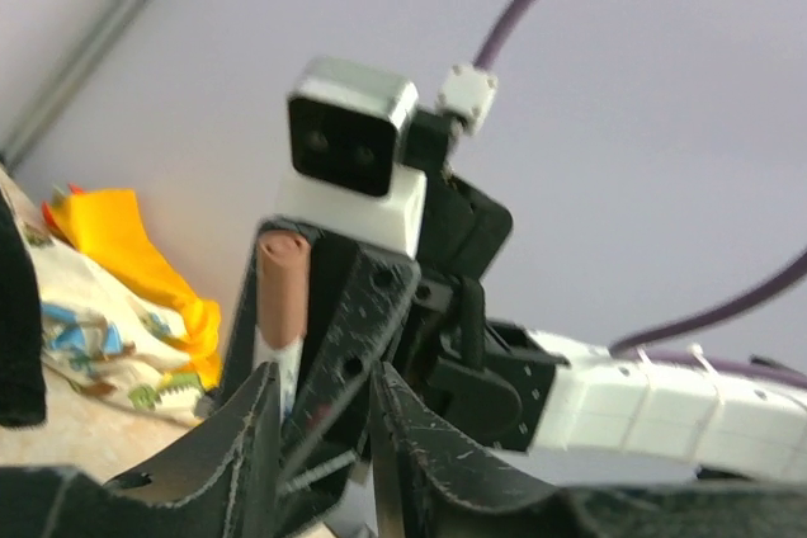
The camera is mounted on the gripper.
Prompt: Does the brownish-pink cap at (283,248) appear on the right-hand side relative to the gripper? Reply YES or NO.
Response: NO.

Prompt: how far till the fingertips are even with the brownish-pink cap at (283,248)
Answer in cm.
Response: About 1.5 cm.

